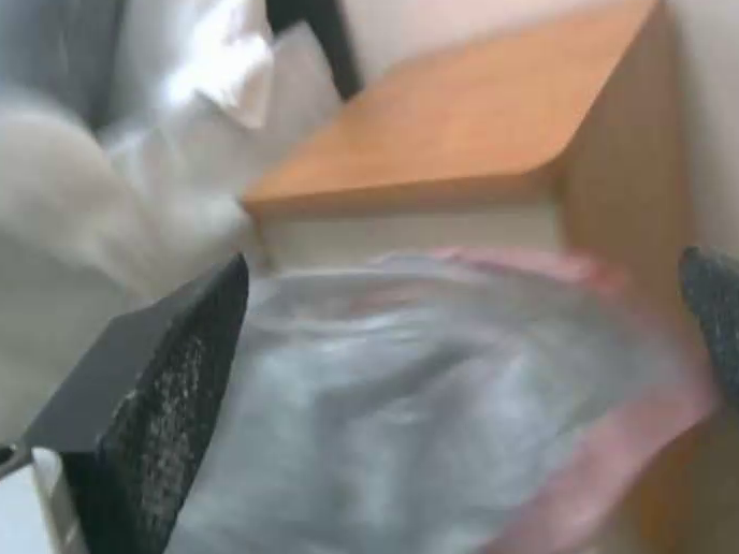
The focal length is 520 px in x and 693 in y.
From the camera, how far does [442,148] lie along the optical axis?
0.46 meters

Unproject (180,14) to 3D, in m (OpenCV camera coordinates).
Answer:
(-0.252, -0.266, 0.715)

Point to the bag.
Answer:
(419, 414)

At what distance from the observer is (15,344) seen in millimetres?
478

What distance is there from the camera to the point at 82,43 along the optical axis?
65.5cm

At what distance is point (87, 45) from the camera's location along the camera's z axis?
2.177 ft

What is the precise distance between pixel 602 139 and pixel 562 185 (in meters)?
0.07

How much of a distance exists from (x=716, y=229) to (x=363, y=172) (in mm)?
451

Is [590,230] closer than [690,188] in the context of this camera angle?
Yes

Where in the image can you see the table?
(460, 114)

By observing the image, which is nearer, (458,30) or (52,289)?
(52,289)

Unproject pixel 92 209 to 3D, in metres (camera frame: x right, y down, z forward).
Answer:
(-0.250, -0.046, 0.496)

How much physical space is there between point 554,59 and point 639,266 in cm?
17.6

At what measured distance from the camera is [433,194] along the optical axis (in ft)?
1.42

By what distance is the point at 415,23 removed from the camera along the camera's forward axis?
75.4 centimetres

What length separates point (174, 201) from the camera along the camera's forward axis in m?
0.62

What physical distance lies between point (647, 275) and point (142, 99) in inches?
25.34

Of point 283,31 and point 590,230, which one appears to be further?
point 283,31

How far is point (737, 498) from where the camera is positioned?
23.35 inches
